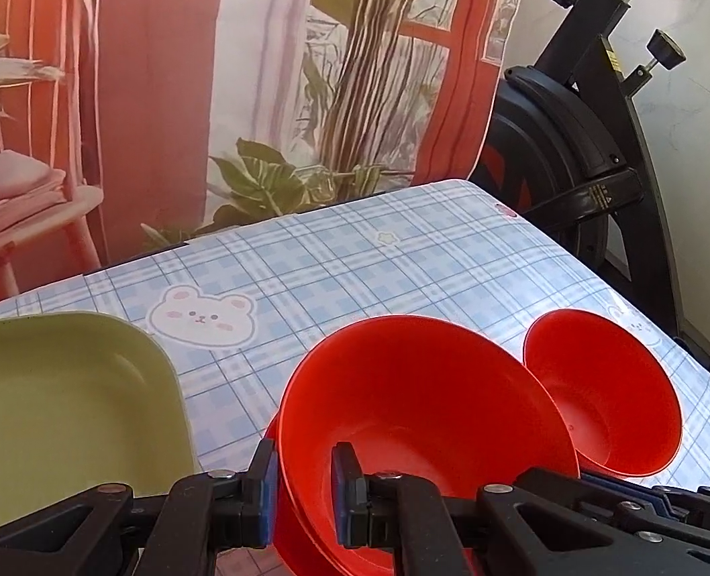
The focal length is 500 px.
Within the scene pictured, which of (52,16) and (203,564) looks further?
(52,16)

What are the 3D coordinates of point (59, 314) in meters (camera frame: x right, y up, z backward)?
(-0.139, -0.010, -0.207)

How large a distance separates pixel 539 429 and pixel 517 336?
0.541ft

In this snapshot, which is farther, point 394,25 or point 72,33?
point 394,25

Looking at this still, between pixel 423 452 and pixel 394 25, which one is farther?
pixel 394 25

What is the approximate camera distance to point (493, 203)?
0.491 metres

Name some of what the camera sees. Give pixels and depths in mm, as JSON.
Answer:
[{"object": "counter", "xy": [380, 275], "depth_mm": 360}, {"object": "red bowl", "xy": [413, 416], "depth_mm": 196}]

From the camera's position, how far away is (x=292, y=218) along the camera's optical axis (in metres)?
0.401

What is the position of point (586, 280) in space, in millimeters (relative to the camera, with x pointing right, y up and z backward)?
(214, 10, -428)

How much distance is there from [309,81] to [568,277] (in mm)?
321

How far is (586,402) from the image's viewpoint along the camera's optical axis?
0.304 metres

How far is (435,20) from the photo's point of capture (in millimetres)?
513

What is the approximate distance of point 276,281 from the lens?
13.17 inches

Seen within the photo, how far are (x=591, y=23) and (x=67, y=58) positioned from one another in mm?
657

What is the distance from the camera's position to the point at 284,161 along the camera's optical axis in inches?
21.70

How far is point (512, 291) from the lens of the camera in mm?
380

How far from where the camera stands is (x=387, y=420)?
0.642ft

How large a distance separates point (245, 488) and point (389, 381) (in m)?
0.102
